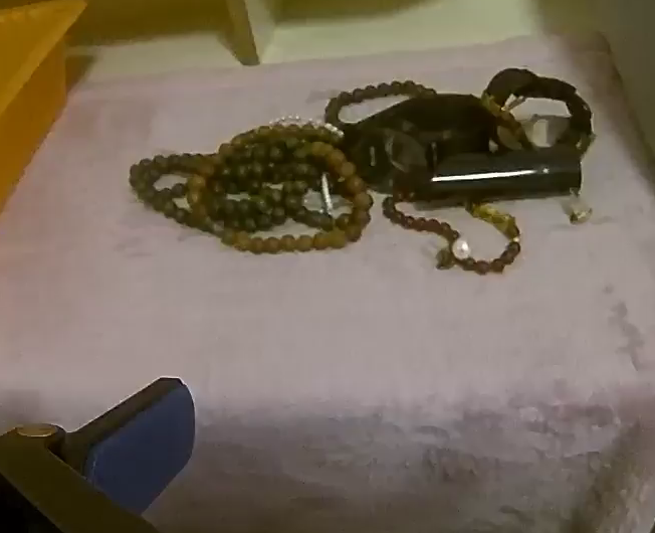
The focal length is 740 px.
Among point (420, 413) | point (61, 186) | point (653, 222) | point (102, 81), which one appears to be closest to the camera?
point (420, 413)

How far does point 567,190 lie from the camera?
34.6 centimetres

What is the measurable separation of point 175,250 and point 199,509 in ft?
0.41

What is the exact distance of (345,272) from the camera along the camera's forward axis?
1.129ft

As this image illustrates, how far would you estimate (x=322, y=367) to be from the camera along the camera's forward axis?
312mm

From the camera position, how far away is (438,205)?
35.8 cm

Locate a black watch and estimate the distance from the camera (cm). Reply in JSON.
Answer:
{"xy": [432, 145], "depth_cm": 35.1}

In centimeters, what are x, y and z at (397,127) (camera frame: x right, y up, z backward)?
(3.3, 6.7, -35.9)

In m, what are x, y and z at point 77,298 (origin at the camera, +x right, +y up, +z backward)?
(-0.124, -0.017, -0.363)

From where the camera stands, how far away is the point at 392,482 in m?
0.31

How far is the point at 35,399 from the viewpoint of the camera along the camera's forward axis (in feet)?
1.09

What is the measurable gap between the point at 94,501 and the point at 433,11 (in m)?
0.48

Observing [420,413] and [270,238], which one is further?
[270,238]

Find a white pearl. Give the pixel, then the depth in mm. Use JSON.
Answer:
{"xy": [462, 252], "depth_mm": 338}

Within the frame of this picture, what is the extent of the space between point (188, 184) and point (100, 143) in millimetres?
109

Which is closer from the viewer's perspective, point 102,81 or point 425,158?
point 425,158

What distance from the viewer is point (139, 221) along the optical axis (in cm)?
39.3

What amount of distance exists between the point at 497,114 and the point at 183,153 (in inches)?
7.28

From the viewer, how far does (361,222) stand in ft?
1.16
